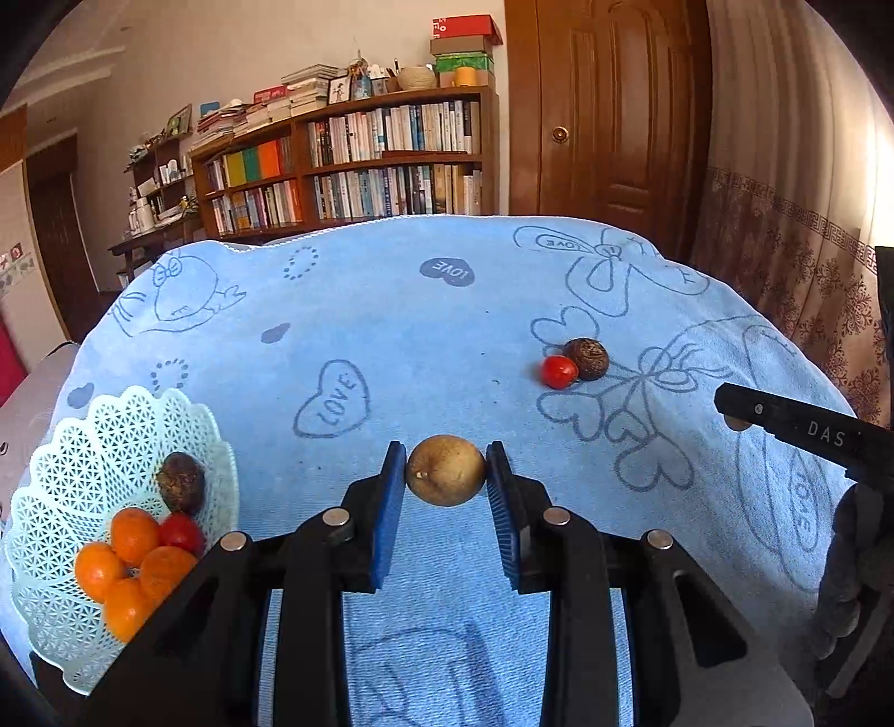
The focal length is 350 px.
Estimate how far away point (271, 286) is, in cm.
40.6
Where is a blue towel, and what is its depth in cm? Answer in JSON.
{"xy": [424, 335], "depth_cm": 31.0}
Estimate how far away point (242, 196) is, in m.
1.450
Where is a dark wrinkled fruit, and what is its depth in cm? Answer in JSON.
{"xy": [180, 482], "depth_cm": 15.3}
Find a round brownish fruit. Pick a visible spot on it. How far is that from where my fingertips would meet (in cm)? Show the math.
Where the fingertips would meet: at (442, 456), depth ≈ 13.1 cm
Round brownish fruit: at (445, 470), depth ≈ 11.2 cm
Ahead = object depth - fingertip depth = 11.2 - 13.1 = -1.9 cm
Right of the fingertips ≈ 0.1 cm
Down from the fingertips ≈ 0.0 cm
Total distance = √(ahead² + right² + down²) = √((-1.9)² + 0.1² + 0.0²) = 1.9 cm
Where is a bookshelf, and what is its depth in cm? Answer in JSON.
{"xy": [357, 163], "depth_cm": 120.7}
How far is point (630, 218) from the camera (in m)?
1.199
